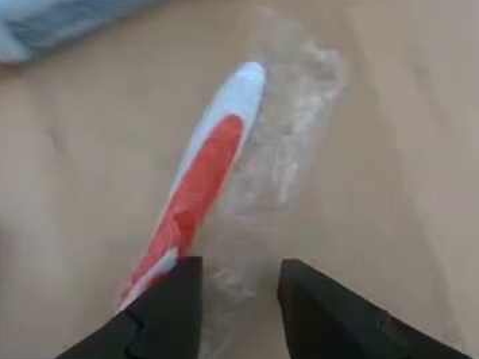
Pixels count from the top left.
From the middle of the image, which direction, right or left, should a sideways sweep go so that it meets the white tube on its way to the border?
left

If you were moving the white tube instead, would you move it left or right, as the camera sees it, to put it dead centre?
right

